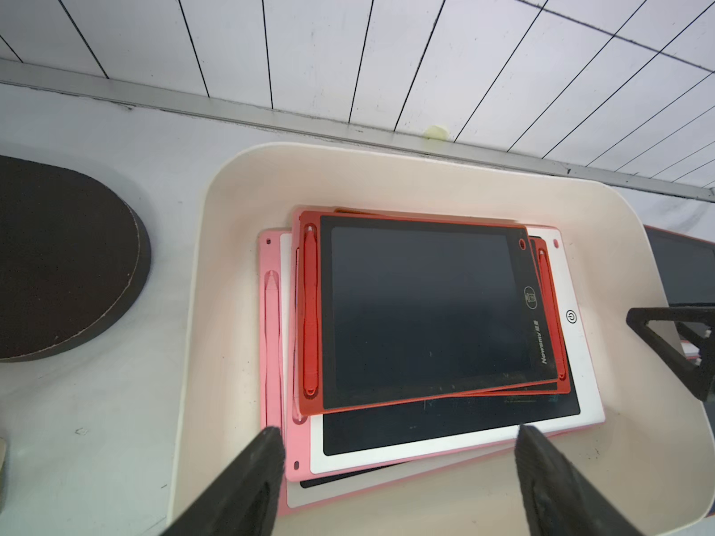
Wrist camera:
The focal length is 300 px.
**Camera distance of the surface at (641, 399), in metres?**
0.254 metres

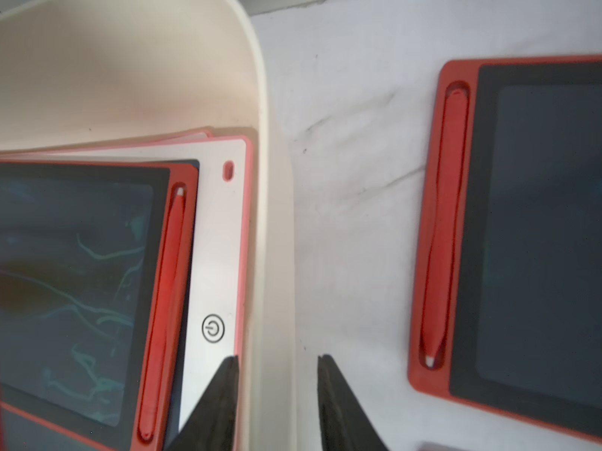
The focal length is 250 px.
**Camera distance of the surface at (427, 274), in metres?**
0.118 metres

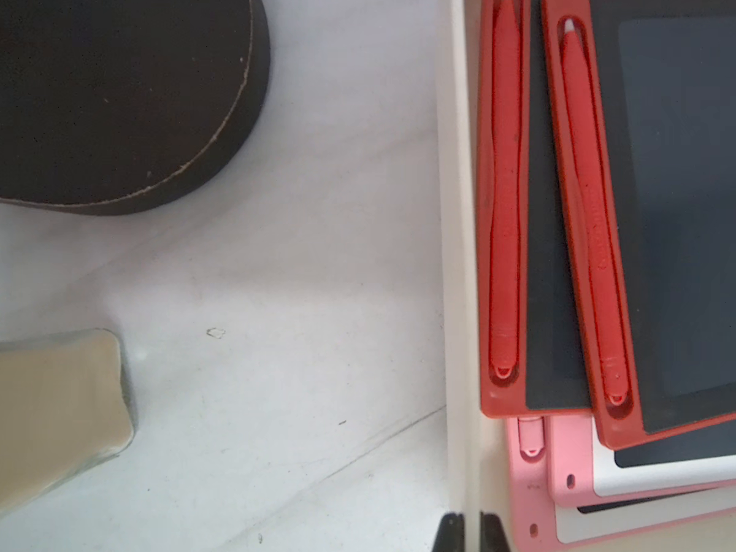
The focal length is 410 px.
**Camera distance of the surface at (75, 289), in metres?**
0.179 metres

